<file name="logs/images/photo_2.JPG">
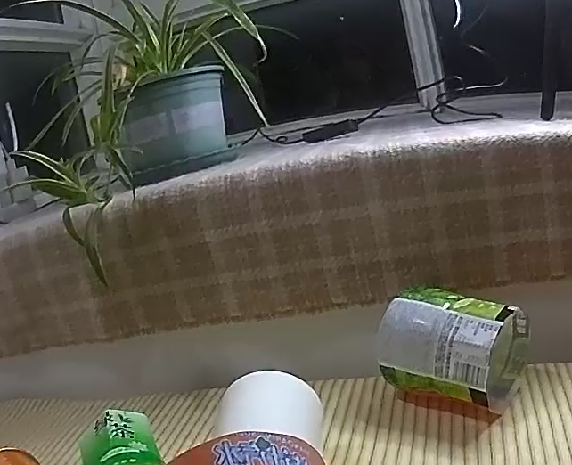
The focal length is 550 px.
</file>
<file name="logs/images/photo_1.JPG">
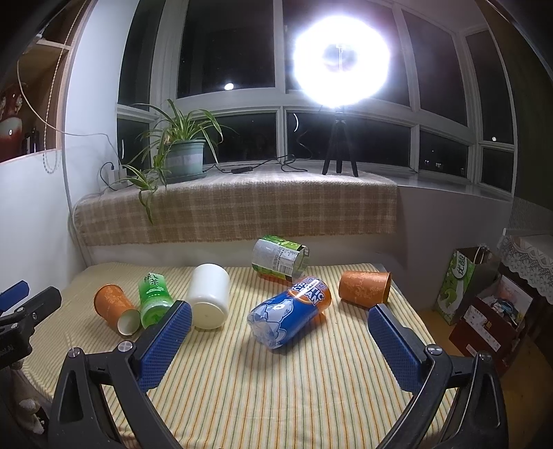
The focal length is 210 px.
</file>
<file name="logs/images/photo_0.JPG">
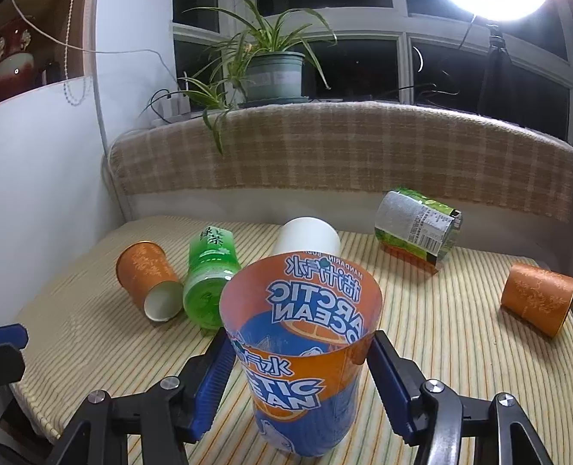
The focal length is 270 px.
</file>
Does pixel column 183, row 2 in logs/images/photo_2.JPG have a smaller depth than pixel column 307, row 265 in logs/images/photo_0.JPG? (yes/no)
No
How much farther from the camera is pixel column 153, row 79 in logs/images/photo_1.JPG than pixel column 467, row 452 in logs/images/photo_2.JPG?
19 in
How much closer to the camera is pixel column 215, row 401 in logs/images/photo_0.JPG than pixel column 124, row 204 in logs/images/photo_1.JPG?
14 in
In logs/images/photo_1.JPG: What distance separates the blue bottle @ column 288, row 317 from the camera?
10 in
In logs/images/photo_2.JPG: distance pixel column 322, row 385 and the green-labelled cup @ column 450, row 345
6 in
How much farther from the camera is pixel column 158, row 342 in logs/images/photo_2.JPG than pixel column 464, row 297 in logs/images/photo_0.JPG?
11 in
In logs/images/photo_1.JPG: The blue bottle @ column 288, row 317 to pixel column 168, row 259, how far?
15 in
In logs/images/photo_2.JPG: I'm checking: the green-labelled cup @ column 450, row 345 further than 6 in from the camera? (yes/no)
Yes
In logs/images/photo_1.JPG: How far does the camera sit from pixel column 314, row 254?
20 in
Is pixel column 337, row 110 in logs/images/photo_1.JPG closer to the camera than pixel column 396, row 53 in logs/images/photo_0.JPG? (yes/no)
Yes
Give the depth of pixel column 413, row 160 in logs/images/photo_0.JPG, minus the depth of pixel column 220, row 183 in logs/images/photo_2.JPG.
-5 in
